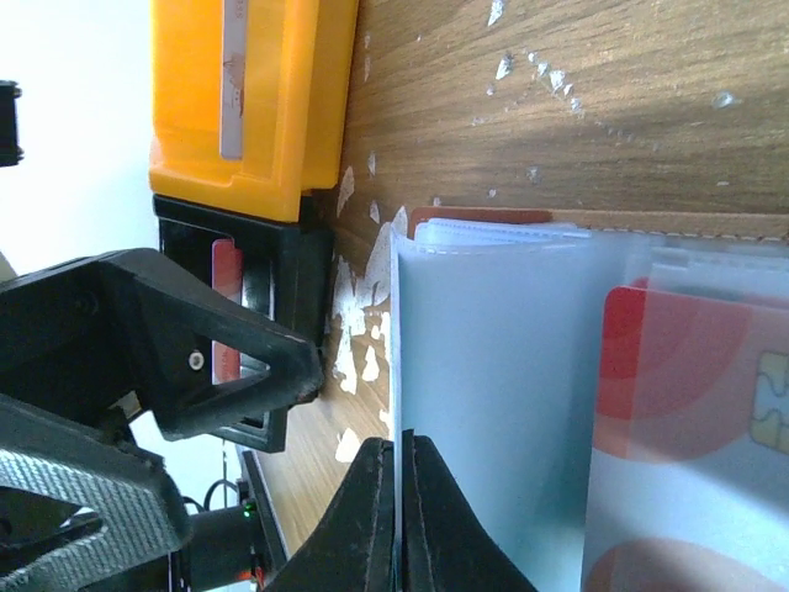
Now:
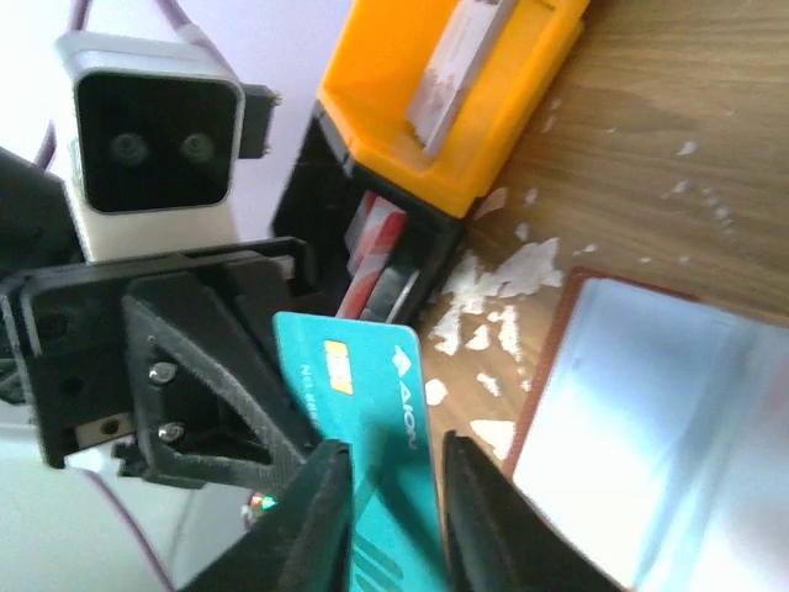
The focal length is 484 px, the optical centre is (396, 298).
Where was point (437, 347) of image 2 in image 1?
[342, 386]
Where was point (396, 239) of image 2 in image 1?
[241, 271]
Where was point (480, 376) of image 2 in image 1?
[381, 414]
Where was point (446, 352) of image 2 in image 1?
[350, 390]
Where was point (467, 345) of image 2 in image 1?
[363, 377]
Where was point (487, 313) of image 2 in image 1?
[370, 330]
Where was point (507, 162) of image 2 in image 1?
[346, 134]
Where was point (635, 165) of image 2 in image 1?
[451, 68]
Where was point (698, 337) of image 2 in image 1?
[568, 288]
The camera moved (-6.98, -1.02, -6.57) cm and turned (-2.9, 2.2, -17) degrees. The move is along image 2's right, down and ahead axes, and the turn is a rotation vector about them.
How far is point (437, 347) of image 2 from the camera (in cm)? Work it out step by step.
In image 1: (342, 386)
Lens distortion: small
Without the rotation = (342, 386) rotated by (2.9, -2.2, 17) degrees = (304, 339)
Shift in x = 304 − 437 = -133 px
Pixels from centre = 304 − 396 = -92 px
Depth = (focal length × move right − pixels from centre × move ahead) ÷ shift = (484 × (-6.98) − (-92) × (-6.57)) ÷ (-133) = (-3378.32 − 604.44) ÷ (-133) = -3982.76 ÷ (-133) = 29.9 cm
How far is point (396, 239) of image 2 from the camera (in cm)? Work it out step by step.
In image 1: (241, 271)
Lens distortion: small
Without the rotation = (241, 271) rotated by (2.9, -2.2, 17) degrees = (238, 198)
Shift in x = 238 − 396 = -158 px
Pixels from centre = 238 − 396 = -158 px
Depth = (focal length × move right − pixels from centre × move ahead) ÷ shift = (484 × (-6.98) − (-158) × (-6.57)) ÷ (-158) = (-3378.32 − 1038.06) ÷ (-158) = -4416.38 ÷ (-158) = 28.0 cm
